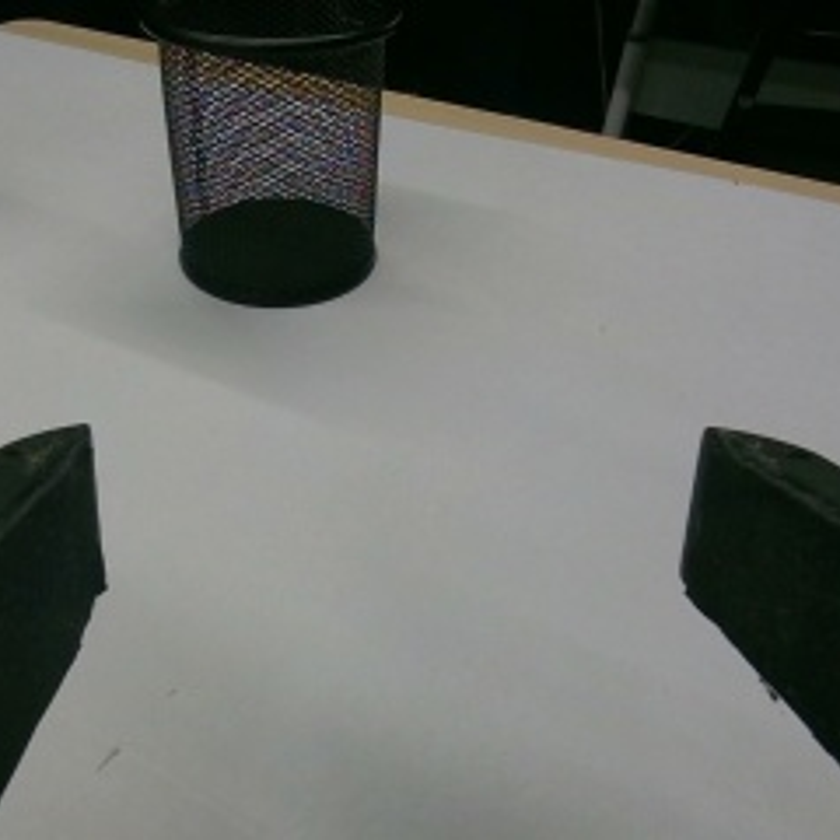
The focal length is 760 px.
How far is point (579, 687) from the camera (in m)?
0.18
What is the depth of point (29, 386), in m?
0.26
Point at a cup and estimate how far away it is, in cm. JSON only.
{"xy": [271, 61], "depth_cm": 23.4}
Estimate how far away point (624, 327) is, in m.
0.29
